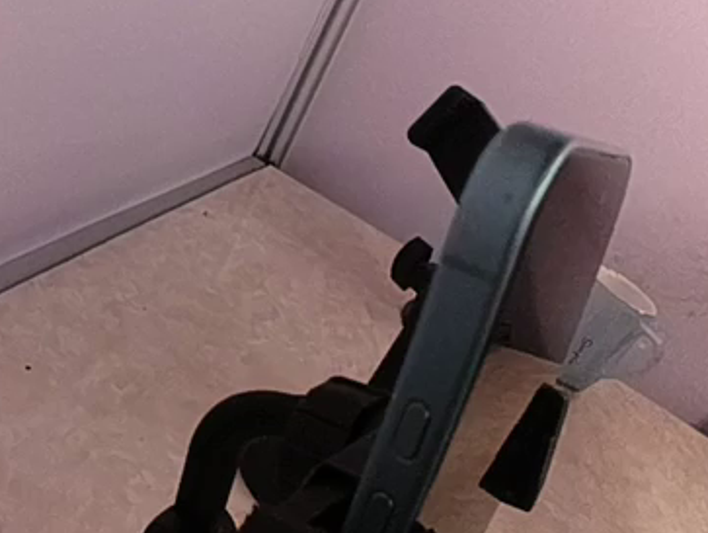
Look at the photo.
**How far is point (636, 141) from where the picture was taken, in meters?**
0.755 meters or so.

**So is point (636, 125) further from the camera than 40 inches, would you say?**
no

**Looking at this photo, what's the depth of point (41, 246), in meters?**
It's 0.478 meters away.

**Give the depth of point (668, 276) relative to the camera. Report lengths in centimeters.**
Roughly 79.4 centimeters from the viewpoint.

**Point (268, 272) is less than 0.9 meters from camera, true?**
yes

